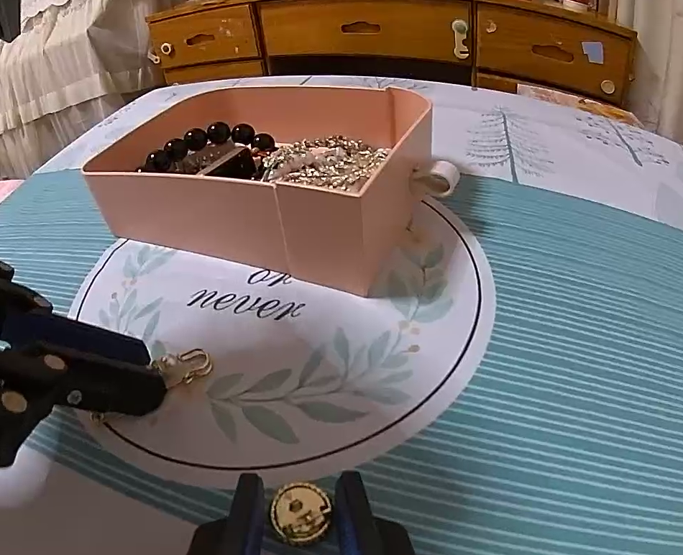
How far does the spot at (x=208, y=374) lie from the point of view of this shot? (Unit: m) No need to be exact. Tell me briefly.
The camera sees the spot at (x=208, y=374) at a depth of 0.16 meters.
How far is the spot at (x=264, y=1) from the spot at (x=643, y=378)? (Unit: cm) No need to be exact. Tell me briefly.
The spot at (x=643, y=378) lies at a distance from the spot at (x=264, y=1) of about 109 centimeters.
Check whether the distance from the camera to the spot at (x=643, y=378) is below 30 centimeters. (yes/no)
yes
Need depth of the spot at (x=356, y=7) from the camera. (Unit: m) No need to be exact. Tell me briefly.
The spot at (x=356, y=7) lies at roughly 0.86 meters from the camera.
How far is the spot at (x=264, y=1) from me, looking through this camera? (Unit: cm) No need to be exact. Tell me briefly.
Looking through the camera, the spot at (x=264, y=1) is about 91 centimeters away.
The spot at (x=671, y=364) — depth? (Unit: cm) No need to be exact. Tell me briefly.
Relative to the camera, the spot at (x=671, y=364) sits at a depth of 15 centimeters.
